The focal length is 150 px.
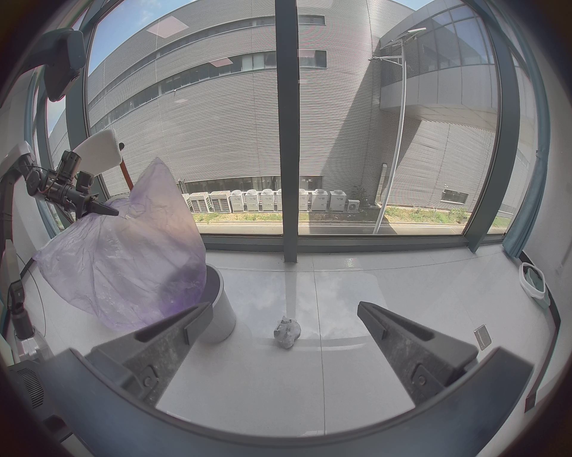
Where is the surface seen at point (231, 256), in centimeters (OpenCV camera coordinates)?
(-30.8, 15.7, 84.3)

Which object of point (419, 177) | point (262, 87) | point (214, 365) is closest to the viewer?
point (214, 365)

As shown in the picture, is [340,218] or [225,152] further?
[340,218]

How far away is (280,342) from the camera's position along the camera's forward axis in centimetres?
44.9

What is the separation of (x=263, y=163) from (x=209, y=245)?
57.0 cm

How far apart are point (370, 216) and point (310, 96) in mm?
685

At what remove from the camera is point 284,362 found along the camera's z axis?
1.361 ft

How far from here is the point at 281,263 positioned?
0.799 metres

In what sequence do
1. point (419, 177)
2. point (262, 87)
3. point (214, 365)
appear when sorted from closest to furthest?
1. point (214, 365)
2. point (262, 87)
3. point (419, 177)

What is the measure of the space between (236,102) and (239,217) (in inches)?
23.05

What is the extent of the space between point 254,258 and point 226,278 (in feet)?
0.595

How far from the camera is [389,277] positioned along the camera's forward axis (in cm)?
67.4

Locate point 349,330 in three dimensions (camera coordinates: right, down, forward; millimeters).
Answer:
(237, 382, 492)

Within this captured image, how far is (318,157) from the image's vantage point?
0.673 meters

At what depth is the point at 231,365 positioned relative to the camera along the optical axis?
0.399 meters

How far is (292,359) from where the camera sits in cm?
42.5

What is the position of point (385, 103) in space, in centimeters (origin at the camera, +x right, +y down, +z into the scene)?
(44.7, -55.8, 50.1)

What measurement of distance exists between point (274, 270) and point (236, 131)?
2.246 ft

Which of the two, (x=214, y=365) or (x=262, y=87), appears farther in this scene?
(x=262, y=87)

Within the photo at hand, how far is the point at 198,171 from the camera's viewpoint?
72.9cm

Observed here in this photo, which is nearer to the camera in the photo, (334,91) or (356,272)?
(334,91)

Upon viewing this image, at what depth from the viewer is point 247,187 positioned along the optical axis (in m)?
0.760

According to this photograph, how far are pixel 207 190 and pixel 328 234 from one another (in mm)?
736
